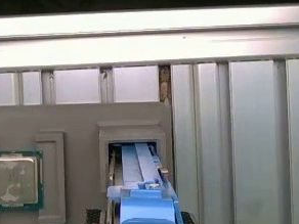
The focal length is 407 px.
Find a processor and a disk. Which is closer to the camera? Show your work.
Processor: at (11, 180), depth: about 25.5 cm
Disk: at (147, 213), depth: about 12.5 cm
Comparison: 12.5 < 25.5
Closer to the camera: disk
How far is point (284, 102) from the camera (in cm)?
27.9
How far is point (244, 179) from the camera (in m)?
0.279
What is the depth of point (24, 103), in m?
0.274
